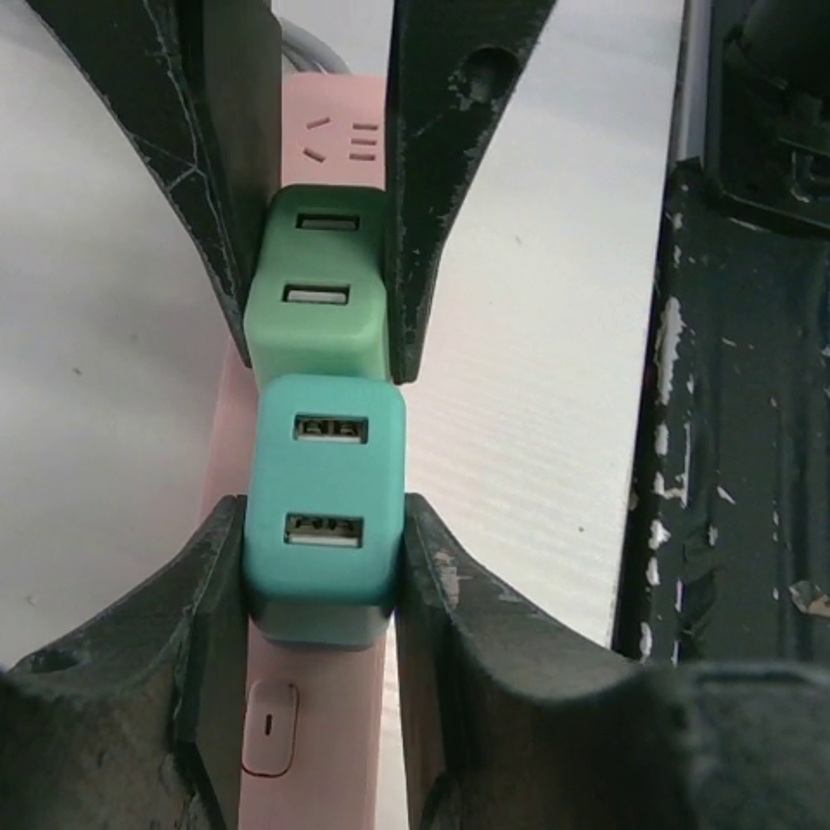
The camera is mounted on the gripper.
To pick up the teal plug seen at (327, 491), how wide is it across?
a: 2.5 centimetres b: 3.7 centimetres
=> a: 2.5 centimetres
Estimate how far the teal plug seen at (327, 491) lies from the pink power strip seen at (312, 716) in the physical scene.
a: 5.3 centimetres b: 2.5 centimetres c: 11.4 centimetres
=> a: 5.3 centimetres
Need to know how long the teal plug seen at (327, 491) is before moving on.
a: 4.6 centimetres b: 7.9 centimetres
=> a: 4.6 centimetres
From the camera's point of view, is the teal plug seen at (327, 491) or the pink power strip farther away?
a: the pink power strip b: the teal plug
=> a: the pink power strip
